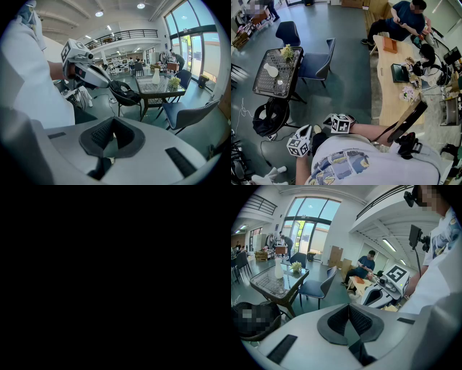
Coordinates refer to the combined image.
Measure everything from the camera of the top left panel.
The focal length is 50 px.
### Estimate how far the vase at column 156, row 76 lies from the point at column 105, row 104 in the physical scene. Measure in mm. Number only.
1432

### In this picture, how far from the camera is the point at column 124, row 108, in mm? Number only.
1336

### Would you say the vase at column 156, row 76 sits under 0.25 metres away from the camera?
no

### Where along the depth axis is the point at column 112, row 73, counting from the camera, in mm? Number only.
4790

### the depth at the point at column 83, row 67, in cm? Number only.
12.6

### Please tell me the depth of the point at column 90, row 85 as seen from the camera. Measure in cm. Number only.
17.6

